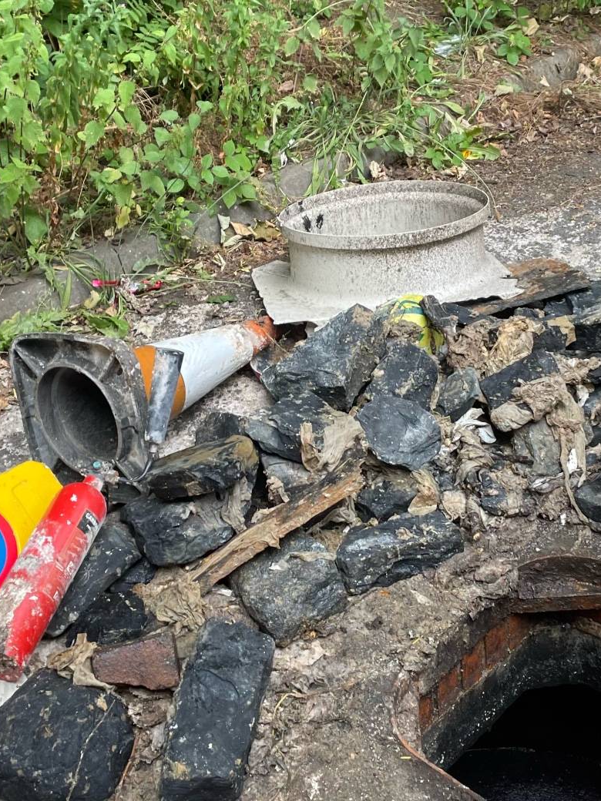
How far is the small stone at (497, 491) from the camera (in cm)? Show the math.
Edges: (476, 474), (523, 511)
Physical span ≈ 19.4 cm
Apparent span = √((523 - 476)² + (511 - 474)²) = 60 px
Focal length ≈ 910 px
Distance = focal length × physical span / apparent span = 910 × 19.4 / 60 = 294.2 cm
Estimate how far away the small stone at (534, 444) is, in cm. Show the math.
Edges: (542, 418), (542, 476)
Physical span ≈ 19.3 cm
Apparent span = 476 - 418 = 58 px
Distance = focal length × physical span / apparent span = 910 × 19.3 / 58 = 302.8 cm
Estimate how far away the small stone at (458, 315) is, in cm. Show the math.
Edges: (423, 297), (488, 317)
Physical span ≈ 26.8 cm
Apparent span = √((488 - 423)² + (317 - 297)²) = 68 px
Distance = focal length × physical span / apparent span = 910 × 26.8 / 68 = 358.6 cm
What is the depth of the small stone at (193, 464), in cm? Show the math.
Edges: (141, 485), (258, 456)
Physical span ≈ 36.3 cm
Apparent span = √((258 - 141)² + (485 - 456)²) = 121 px
Distance = focal length × physical span / apparent span = 910 × 36.3 / 121 = 273.0 cm
